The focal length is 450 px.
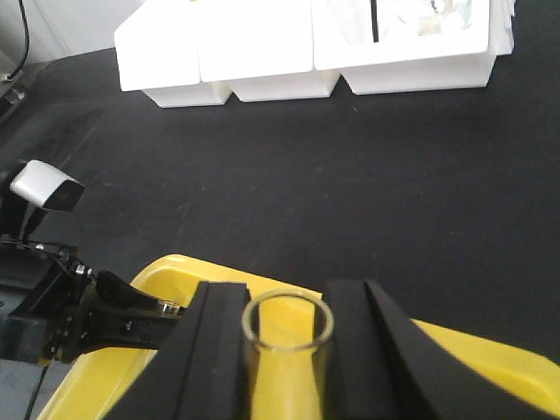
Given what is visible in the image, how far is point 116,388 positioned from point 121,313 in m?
0.10

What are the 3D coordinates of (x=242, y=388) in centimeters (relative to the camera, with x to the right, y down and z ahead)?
(-0.6, 3.1, 8.1)

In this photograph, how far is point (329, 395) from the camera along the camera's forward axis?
86mm

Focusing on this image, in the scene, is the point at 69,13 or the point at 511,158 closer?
the point at 511,158

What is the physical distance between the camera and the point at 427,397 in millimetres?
69

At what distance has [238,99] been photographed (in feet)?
1.89

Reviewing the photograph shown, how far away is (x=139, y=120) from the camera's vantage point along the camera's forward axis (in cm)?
67.2

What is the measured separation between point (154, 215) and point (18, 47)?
2.664 feet

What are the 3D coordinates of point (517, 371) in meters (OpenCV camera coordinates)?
(0.112, 0.076, 0.218)

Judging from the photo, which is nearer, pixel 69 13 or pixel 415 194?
pixel 415 194

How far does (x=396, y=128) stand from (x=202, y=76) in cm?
24.4

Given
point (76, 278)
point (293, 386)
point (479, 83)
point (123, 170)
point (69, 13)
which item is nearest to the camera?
point (293, 386)

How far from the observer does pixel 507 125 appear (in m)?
0.35

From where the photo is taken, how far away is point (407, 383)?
7.7cm

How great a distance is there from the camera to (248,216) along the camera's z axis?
0.43 metres

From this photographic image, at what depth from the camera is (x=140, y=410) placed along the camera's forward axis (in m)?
0.07

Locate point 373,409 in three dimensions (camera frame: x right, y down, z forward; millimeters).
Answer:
(15, 32, 75)

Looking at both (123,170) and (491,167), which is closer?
(491,167)

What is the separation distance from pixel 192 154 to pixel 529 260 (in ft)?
1.26

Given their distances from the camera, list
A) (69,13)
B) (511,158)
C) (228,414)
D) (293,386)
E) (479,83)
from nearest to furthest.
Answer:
1. (228,414)
2. (293,386)
3. (511,158)
4. (479,83)
5. (69,13)

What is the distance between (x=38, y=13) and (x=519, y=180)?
1.02m

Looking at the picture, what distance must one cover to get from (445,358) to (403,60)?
0.34m

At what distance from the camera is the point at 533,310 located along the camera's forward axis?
26.2 cm
